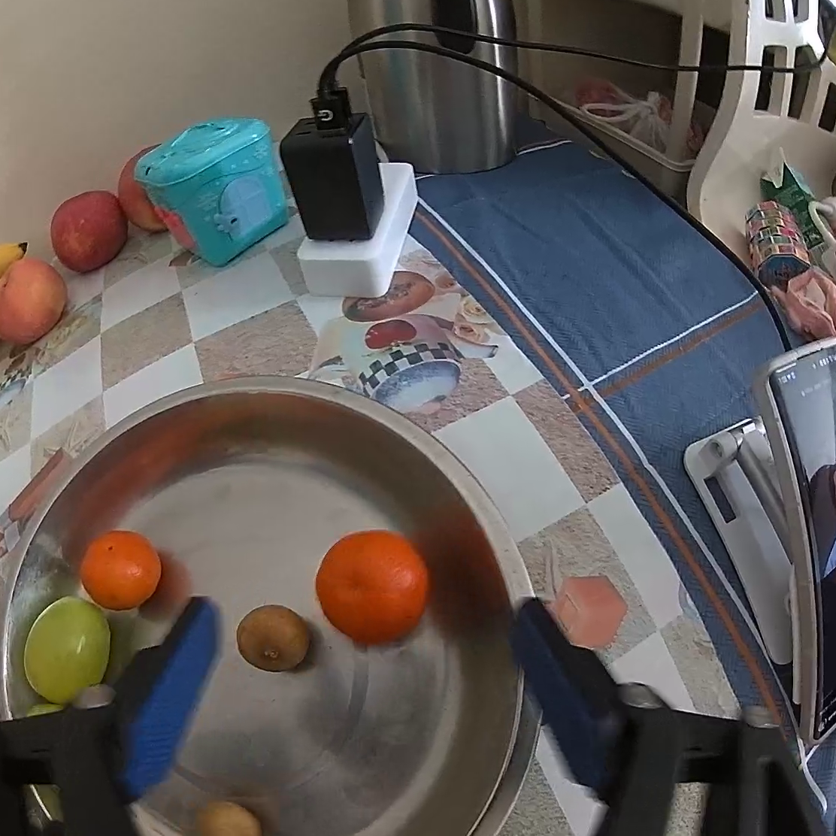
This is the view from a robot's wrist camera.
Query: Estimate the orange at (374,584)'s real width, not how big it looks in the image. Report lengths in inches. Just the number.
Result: 1.5
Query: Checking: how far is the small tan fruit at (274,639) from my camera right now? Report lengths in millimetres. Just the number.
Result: 153
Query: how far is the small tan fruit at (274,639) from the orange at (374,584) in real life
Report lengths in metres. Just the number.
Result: 0.042
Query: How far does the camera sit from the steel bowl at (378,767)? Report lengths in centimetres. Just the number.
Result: 14.9
